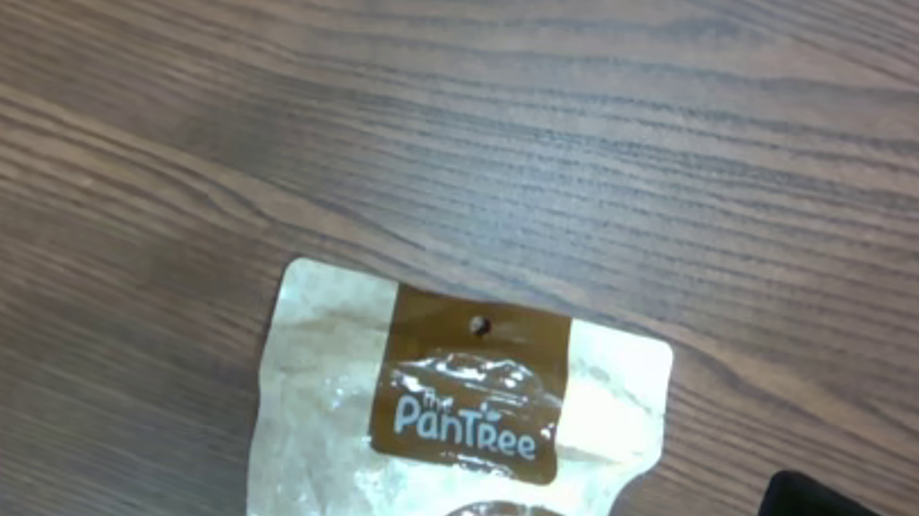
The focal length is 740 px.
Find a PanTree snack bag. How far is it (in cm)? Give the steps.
Location: (460, 415)
Endpoints: (252, 458), (610, 511)
Apparent size = √((610 - 252)² + (511 - 458)²) = 362 px
True size ≈ 13.9 cm
Depth = focal length · true size / apparent size = 740 · 13.9 / 362 = 28.4 cm
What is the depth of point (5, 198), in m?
0.29
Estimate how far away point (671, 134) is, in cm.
28.7
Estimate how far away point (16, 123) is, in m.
0.29
